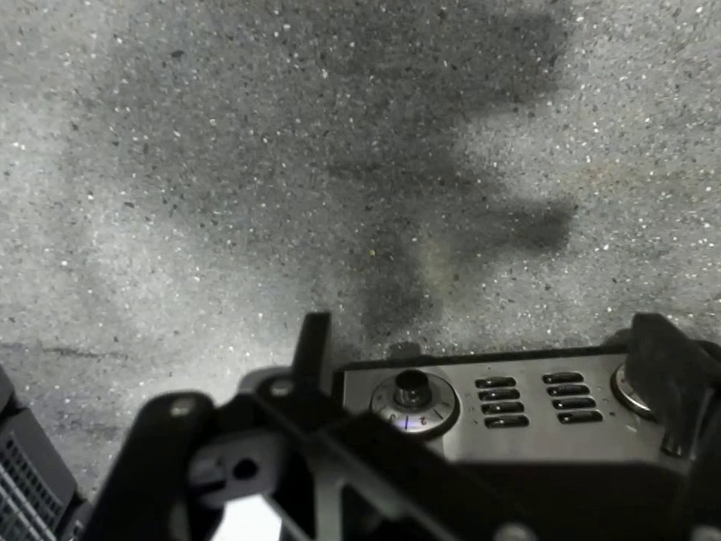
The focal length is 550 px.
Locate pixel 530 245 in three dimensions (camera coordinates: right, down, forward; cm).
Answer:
(9.9, -1.5, 31.9)

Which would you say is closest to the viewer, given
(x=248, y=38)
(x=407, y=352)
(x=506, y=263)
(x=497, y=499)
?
(x=497, y=499)

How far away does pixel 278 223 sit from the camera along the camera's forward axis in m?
0.309

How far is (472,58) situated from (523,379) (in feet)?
0.616

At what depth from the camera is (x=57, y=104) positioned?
274 millimetres

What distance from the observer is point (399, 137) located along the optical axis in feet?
0.928

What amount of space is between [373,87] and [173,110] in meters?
0.099

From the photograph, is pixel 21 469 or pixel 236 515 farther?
pixel 236 515

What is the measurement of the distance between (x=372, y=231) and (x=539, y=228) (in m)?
0.095

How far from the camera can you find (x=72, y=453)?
40.9 centimetres

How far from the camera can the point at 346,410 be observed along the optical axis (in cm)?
10.4

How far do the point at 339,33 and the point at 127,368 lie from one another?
25.0 cm

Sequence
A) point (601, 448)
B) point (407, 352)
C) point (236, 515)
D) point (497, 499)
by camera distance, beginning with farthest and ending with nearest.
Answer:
1. point (236, 515)
2. point (407, 352)
3. point (601, 448)
4. point (497, 499)

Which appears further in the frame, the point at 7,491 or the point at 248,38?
the point at 7,491

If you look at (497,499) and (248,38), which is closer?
(497,499)

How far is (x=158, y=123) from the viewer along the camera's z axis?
0.913 feet

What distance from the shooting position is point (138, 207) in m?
0.302

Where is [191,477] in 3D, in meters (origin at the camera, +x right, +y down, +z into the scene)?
(-0.029, 0.035, 0.095)

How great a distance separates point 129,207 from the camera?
30.3 centimetres

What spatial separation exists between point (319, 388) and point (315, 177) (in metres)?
0.190

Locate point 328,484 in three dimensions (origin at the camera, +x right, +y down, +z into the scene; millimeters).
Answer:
(-5, 37, 95)

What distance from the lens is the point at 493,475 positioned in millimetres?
90

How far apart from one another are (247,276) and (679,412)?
0.245 meters
